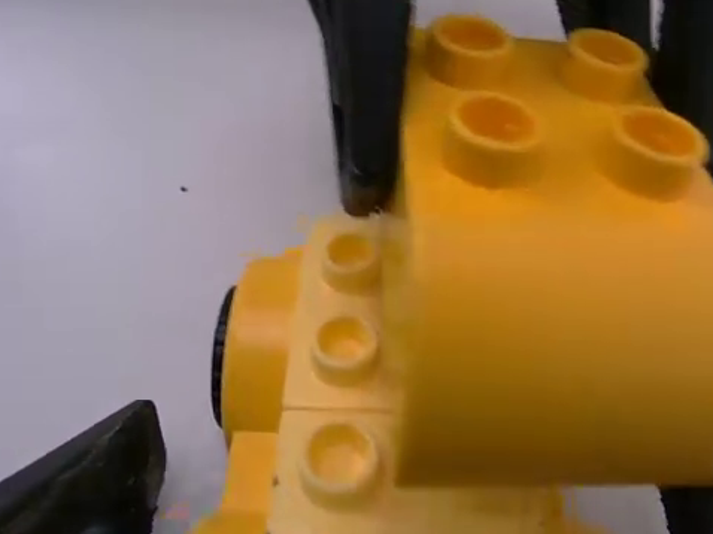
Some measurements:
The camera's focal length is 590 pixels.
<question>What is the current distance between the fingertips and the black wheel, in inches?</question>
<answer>1.5</answer>
